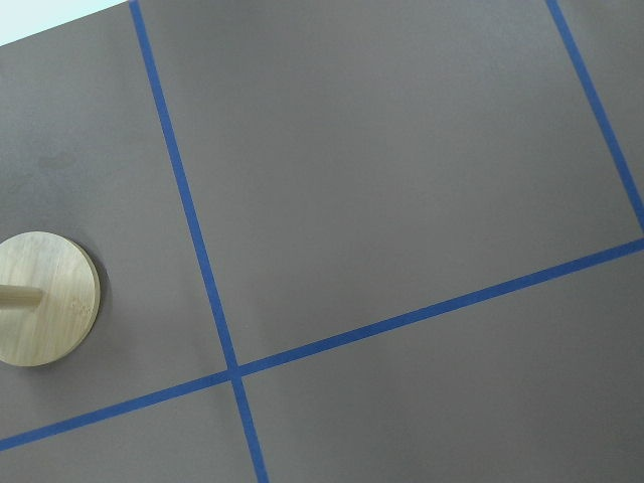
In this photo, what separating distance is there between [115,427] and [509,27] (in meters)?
0.538

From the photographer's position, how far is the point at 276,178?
456mm

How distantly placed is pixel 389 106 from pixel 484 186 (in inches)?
4.70

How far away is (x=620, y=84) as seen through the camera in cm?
44.2

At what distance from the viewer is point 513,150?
1.448 ft

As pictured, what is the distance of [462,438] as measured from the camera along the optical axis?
413mm

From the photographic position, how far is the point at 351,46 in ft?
1.534

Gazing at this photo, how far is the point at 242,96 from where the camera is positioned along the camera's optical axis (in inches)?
18.50

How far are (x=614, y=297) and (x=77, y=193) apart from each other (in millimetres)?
519

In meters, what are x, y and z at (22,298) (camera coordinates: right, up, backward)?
(-0.271, -0.049, -0.422)

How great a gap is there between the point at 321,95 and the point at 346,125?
4.0 cm

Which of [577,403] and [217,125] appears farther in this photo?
[217,125]

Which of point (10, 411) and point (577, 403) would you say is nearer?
point (577, 403)

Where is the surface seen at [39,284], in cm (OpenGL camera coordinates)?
(-27.1, -3.8, -44.8)

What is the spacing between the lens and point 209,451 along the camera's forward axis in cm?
42.8

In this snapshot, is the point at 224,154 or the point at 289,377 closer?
the point at 289,377

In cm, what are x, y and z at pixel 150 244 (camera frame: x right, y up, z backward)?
(-16.8, 0.0, -45.8)

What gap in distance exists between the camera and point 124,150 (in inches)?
18.60

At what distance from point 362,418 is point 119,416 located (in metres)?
0.228

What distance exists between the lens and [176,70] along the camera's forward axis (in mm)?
479

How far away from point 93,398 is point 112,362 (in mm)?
38
